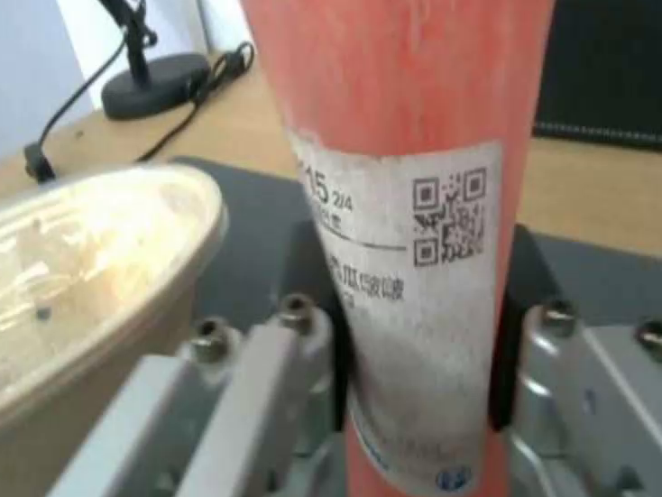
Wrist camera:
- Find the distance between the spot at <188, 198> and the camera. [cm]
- Around 22.8cm.
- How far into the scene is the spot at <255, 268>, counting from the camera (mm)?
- 294mm from the camera.
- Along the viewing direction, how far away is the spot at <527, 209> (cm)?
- Looks like 28.1cm.
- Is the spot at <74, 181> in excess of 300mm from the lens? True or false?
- false
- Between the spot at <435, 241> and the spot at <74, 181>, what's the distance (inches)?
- Just about 9.7in.
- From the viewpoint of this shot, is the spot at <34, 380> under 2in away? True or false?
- false
